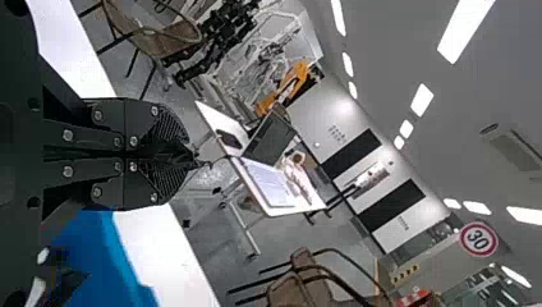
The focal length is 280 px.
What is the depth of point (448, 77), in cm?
366.2
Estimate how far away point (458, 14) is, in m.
2.566
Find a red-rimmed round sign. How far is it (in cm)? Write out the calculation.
Location: (478, 238)
Endpoints: (479, 223), (479, 256)
Apparent size = 256 − 223 = 33 px
Physical size ≈ 45.8 cm
Distance from the camera = focal length × physical size / apparent size = 280 × 45.8 / 33 = 388.6 cm
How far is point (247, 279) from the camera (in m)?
1.939
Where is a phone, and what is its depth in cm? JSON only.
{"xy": [230, 140], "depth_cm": 118.5}
